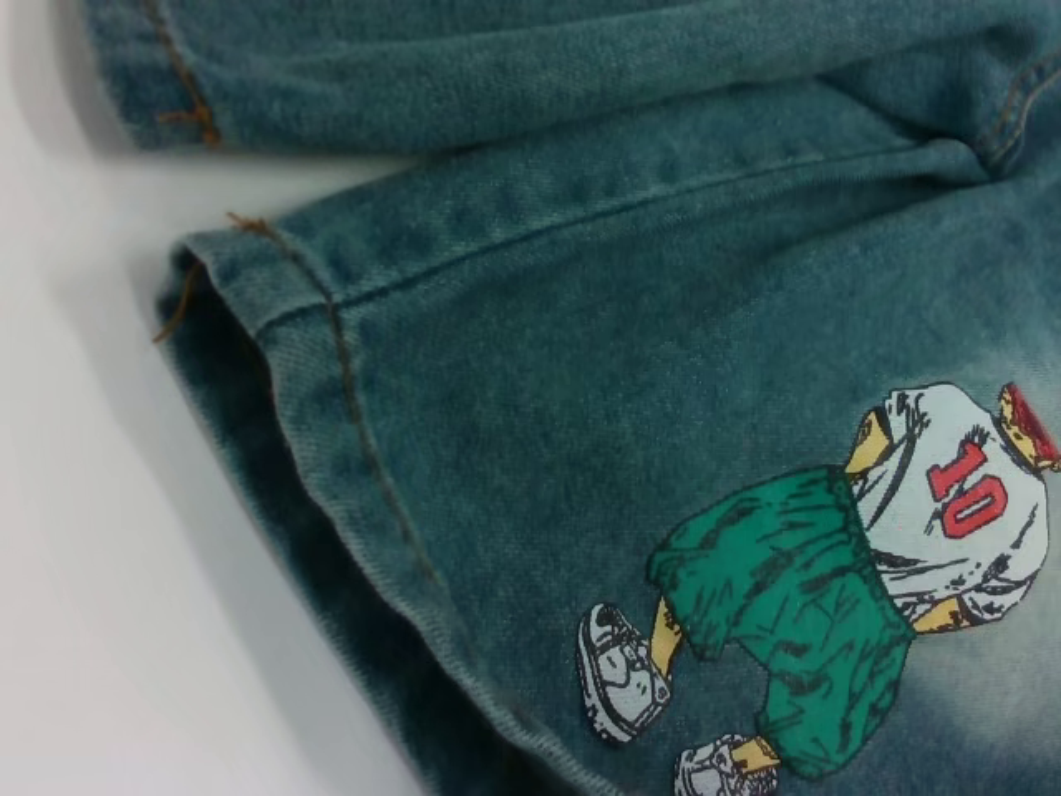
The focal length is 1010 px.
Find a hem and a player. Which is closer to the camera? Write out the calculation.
Hem: at (317, 349), depth ≈ 18.1 cm
Player: at (862, 581), depth ≈ 23.5 cm
Depths: 18.1 < 23.5
Closer: hem
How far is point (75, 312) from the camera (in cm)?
17.2
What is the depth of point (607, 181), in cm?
23.0
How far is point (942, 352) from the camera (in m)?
0.273
